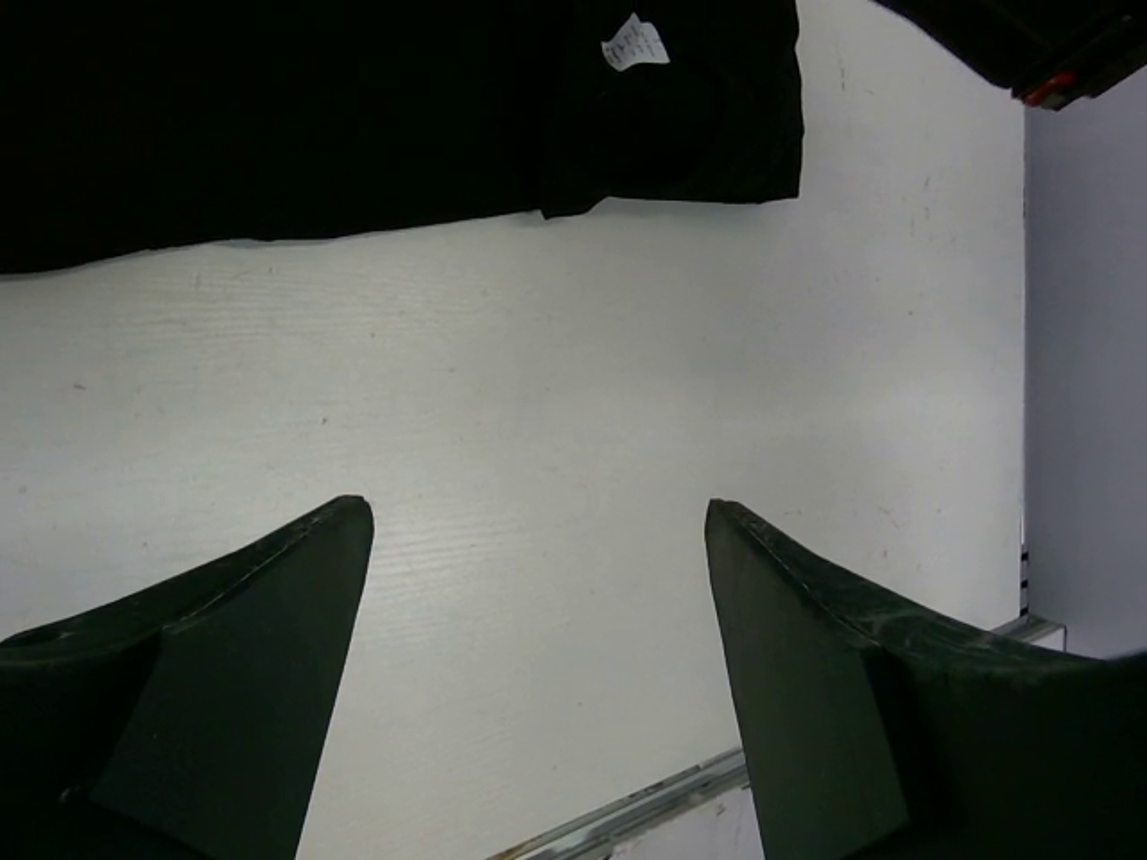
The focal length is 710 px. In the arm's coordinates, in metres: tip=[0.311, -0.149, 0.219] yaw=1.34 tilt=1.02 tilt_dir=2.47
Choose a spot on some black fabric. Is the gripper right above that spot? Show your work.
Black fabric: at (165, 124)
Going straight down, the gripper lands at: (295, 473)
Error right in the image ≈ -0.054 m
Error up in the image ≈ 0.140 m
Image right, in the arm's axes = (cos(yaw), sin(yaw)) = (cos(1.34), sin(1.34)) = (0.229, 0.973)
Image up, in the arm's axes = (-sin(yaw), cos(yaw)) = (-0.973, 0.229)
Move = error right × image right + error up × image up = -0.054 × (0.229, 0.973) + 0.140 × (-0.973, 0.229) = (-0.149, -0.020) m
Goal = tip + move = (0.311, -0.149) + (-0.149, -0.020) = (0.162, -0.169) m
Length of the move = √((-0.149)² + (-0.020)²) = 0.150 m
Lined up (within 0.02 m)? 0.150 ≥ 0.02, so no
